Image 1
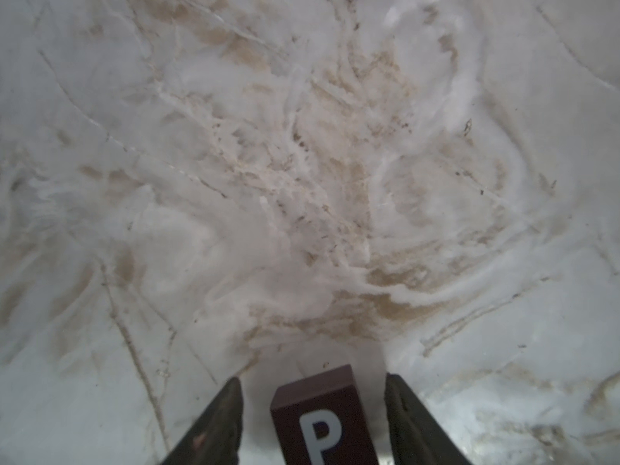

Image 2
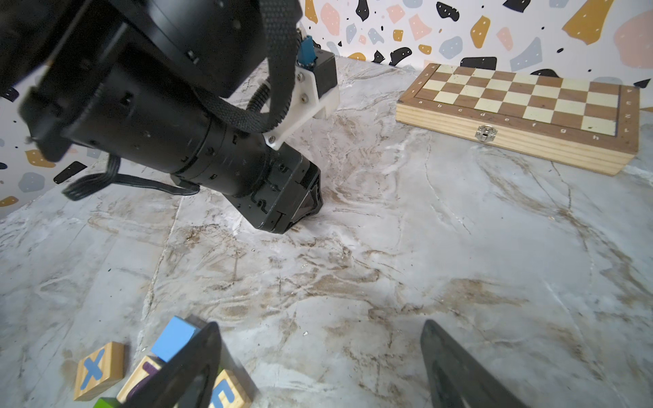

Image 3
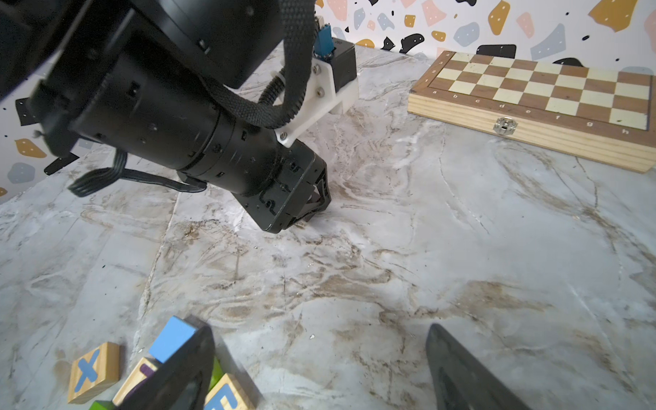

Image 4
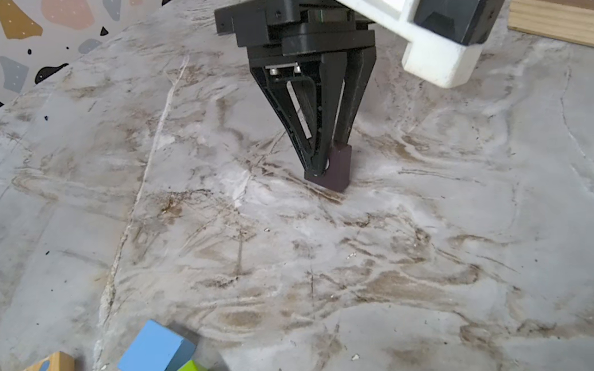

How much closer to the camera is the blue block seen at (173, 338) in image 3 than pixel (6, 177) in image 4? 7.9 inches
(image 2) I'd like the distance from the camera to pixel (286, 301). 8.5 inches
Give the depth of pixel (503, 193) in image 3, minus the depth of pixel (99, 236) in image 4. -2.4 inches
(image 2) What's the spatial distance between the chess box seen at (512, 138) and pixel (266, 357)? 13.4 inches
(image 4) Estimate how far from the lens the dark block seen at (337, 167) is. 10.4 inches
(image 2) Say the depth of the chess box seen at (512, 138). 10.5 inches
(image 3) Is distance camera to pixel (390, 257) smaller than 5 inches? No
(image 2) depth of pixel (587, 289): 7.1 inches
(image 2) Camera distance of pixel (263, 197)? 7.2 inches
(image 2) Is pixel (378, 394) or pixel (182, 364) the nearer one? Pixel (182, 364)
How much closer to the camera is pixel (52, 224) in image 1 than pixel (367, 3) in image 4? 3.3 inches
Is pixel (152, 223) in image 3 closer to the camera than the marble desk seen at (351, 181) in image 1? No
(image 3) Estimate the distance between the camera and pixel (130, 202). 12.9 inches
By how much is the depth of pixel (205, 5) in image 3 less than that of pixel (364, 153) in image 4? 7.9 inches
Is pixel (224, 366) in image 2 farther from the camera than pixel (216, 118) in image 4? No
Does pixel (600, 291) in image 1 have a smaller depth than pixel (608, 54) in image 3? Yes
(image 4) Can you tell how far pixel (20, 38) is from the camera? 21.5 inches
